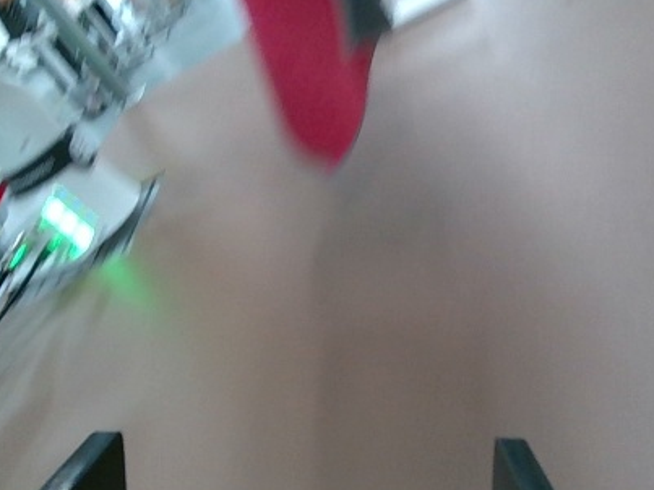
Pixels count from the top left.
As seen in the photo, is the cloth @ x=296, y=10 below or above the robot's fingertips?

above

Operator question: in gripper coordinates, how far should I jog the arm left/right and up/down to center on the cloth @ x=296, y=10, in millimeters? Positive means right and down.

-21, -156

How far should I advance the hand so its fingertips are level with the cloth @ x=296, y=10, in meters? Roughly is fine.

0.21

